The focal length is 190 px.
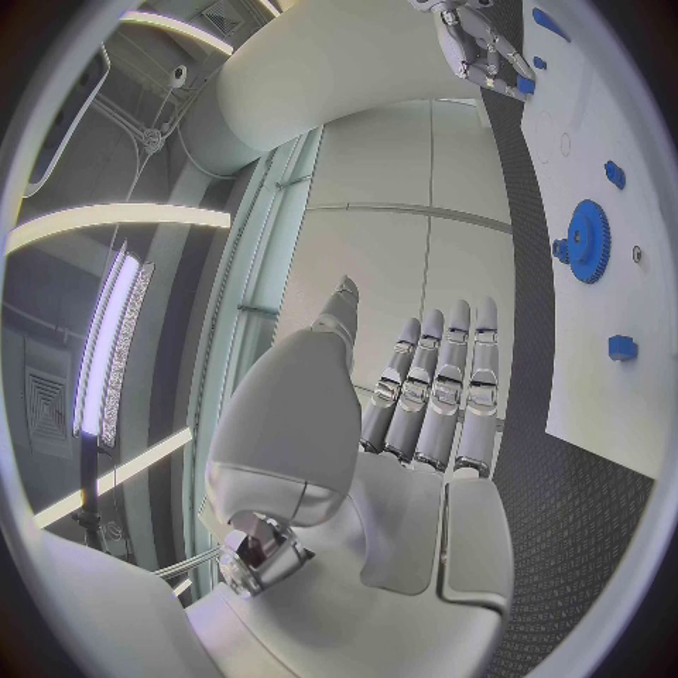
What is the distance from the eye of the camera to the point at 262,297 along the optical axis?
1.75m

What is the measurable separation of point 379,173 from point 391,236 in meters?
0.41

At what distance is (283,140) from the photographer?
1.35 metres

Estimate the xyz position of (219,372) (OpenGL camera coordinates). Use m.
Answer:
(-1.241, -0.246, -1.707)

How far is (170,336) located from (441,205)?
8.402 ft

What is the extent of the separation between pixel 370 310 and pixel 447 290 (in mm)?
415

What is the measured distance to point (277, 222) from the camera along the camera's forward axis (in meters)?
1.81

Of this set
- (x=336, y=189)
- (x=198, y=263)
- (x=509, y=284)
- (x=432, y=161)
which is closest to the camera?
(x=509, y=284)

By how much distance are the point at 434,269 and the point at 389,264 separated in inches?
9.73

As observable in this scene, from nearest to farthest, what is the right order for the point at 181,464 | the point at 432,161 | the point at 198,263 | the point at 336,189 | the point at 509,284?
the point at 509,284 → the point at 432,161 → the point at 336,189 → the point at 181,464 → the point at 198,263

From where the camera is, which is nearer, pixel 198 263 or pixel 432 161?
pixel 432 161

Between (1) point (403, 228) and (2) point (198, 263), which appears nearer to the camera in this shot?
(1) point (403, 228)

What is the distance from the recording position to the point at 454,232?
871mm

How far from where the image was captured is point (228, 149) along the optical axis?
1.36 m

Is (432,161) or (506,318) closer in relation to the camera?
(506,318)

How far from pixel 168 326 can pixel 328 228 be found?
1.87 metres

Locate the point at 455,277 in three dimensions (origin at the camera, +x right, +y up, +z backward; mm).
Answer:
(582, 265, -861)

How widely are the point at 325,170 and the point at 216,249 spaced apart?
4.278 ft

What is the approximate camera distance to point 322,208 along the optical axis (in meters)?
1.21

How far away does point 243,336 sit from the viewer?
1.81 meters

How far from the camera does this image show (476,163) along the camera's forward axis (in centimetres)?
81.0

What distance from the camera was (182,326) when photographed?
5.557 feet

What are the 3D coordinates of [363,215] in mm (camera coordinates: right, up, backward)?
(134, 630, -1089)
